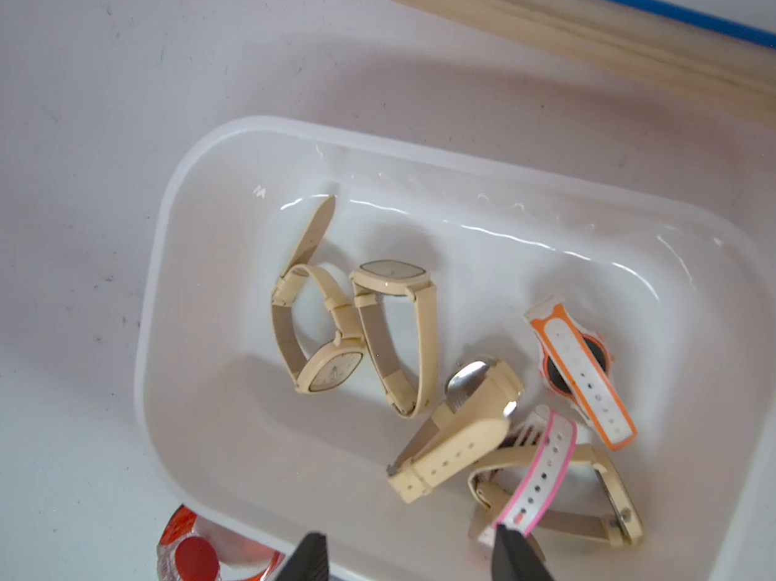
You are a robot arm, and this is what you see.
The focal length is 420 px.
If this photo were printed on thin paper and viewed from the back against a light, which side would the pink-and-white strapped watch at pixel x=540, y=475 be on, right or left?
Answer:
left
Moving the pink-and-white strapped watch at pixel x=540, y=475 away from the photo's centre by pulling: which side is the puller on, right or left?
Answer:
right
